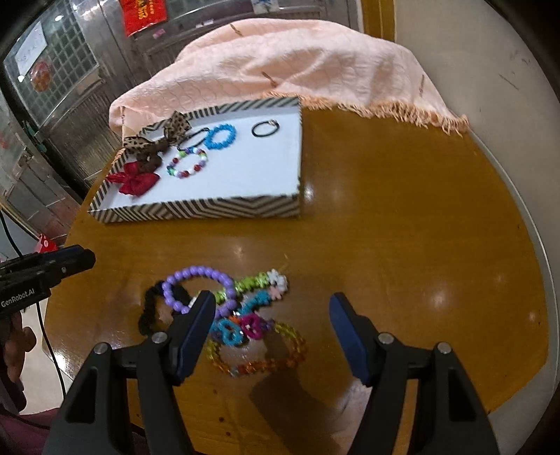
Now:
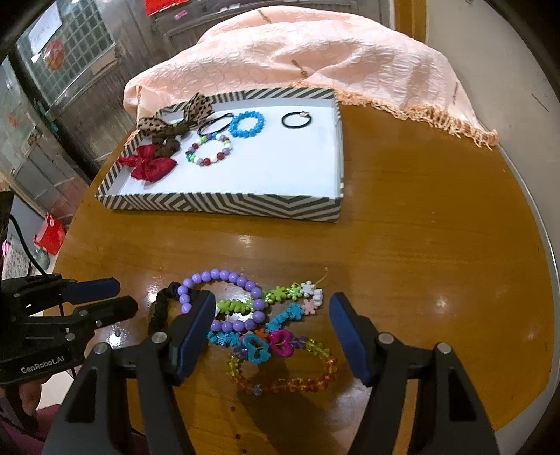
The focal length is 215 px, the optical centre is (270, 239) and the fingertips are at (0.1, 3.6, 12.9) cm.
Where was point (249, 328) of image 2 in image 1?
[224, 314]
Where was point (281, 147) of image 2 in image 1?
[251, 155]
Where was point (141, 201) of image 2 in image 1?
[129, 213]
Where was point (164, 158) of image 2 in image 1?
[148, 173]
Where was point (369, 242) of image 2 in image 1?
[331, 232]
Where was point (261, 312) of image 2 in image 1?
[233, 300]
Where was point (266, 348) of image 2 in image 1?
[239, 331]
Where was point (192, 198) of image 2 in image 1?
[172, 207]
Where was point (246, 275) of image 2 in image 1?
[219, 269]
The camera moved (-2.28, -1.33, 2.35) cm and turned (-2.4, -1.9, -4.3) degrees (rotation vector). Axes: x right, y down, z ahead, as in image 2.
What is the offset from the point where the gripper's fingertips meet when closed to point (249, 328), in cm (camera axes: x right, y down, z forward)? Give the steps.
Same point in image 1: (224, 314)
Lens distortion: small
With the camera's turn undone = (224, 314) rotated by (2.4, 1.9, 4.3) degrees = (227, 300)
Parallax in y = 300 − 328 = -28 px
Pixels from centre = 300 − 239 = 61 px
Depth = (focal length × move down − pixels from centre × move ahead) / parallax = (215 × (-1.33) − 61 × 2.35) / (-28) = (-285.95 − 143.35) / (-28) = -429.3 / (-28) = 15.3 cm
Right of the camera ≈ -1.6 cm
Down from the camera ≈ 6.7 cm
Offset = (right, down, depth) − fingertips = (-1.6, 6.7, 15.3) − (0.1, 3.6, 12.9) = (-1.7, 3.1, 2.4) cm
Would closing now pinch that exact spot? no
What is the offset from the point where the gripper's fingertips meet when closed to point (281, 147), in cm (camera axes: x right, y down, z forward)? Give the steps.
Same point in image 1: (251, 155)
Lens distortion: too large to triangulate
Depth by eye ≈ 25.1 cm
Right of the camera ≈ 1.3 cm
Down from the camera ≈ -11.4 cm
Offset = (right, down, depth) − fingertips = (1.3, -11.4, 25.1) − (0.1, 3.6, 12.9) = (1.2, -15.0, 12.2) cm
Would closing now pinch that exact spot? no
